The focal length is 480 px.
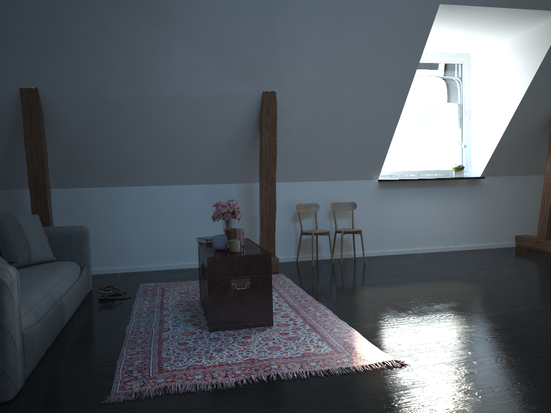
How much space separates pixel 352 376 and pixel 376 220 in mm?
3780

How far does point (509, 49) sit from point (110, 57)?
4484 mm

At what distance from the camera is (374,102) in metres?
5.11

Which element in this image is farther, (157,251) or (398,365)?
(157,251)

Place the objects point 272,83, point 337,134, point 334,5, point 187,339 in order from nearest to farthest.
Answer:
point 187,339 < point 334,5 < point 272,83 < point 337,134

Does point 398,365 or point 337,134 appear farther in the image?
point 337,134

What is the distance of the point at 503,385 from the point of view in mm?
2188

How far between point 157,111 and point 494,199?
14.6 feet

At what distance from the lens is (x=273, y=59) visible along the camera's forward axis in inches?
179

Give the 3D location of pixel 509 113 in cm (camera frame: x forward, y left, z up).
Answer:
(567, -278, 111)

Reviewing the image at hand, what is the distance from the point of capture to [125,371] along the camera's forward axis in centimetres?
246

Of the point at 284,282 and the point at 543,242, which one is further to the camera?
the point at 543,242

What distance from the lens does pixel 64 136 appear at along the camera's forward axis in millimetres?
4696

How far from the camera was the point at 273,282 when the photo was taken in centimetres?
450

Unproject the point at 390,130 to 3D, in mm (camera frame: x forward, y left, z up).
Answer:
(5427, -1307, 860)

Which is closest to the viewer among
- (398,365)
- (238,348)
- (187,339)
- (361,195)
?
(398,365)

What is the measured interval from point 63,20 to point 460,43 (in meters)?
4.47

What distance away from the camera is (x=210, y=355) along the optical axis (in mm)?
2671

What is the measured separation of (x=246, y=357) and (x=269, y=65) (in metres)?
2.94

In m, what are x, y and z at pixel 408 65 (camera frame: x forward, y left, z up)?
(4.88, -1.36, 1.44)

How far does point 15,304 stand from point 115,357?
678 millimetres

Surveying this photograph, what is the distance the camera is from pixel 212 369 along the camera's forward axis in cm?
246

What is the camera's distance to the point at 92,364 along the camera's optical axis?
2.58 meters
